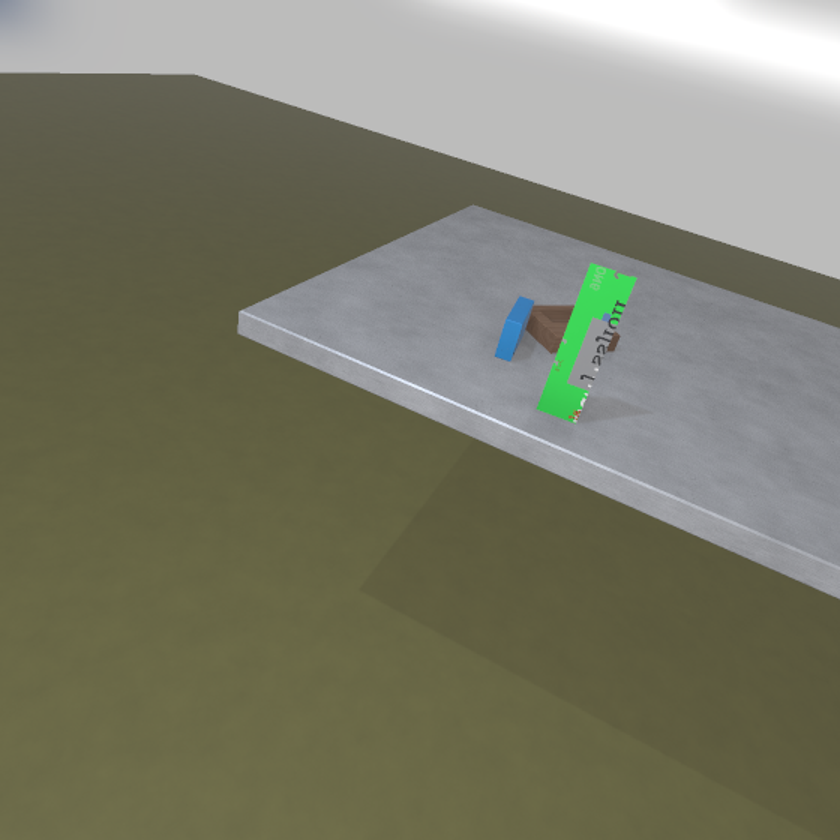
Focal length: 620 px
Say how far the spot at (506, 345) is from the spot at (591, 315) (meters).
0.143
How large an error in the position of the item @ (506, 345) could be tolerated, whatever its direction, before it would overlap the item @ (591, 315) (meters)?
0.064
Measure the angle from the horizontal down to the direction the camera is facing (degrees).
33
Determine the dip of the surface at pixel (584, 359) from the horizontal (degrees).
90
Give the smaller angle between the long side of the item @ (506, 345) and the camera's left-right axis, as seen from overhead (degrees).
71
